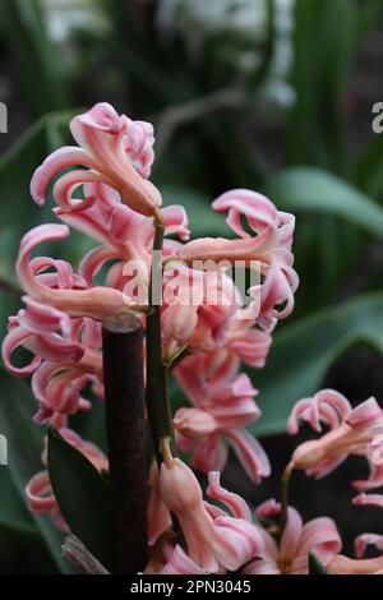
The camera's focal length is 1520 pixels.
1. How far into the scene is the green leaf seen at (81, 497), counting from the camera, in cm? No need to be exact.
39
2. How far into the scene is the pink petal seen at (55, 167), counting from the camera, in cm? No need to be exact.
34
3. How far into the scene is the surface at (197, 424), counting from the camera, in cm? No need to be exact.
39
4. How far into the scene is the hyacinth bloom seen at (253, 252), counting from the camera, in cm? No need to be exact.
34
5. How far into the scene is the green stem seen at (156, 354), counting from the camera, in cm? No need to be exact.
34
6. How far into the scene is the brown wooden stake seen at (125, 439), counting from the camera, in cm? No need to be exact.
36
